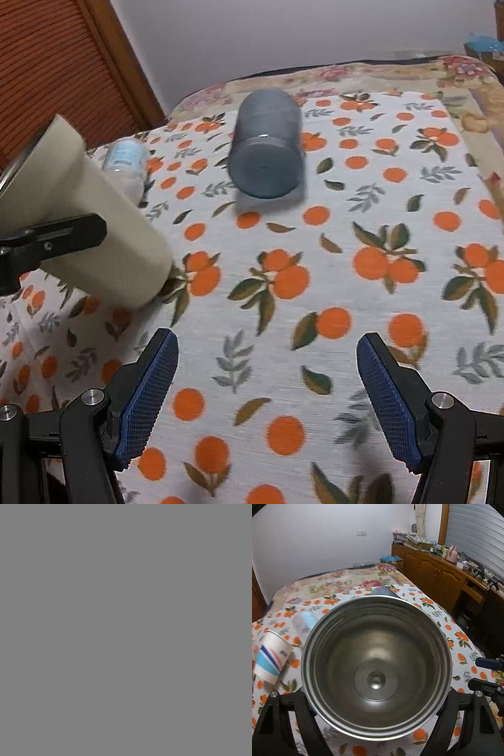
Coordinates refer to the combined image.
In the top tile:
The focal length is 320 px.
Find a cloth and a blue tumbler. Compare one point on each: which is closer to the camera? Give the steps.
Cloth: at (327, 297), depth ≈ 19.4 cm
Blue tumbler: at (268, 152), depth ≈ 23.7 cm
Compare the depths: 19.4 < 23.7
Closer: cloth
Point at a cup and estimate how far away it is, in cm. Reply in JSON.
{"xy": [120, 249], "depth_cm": 18.4}
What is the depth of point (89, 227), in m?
0.151
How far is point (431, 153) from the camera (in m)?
0.258
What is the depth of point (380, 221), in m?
0.223
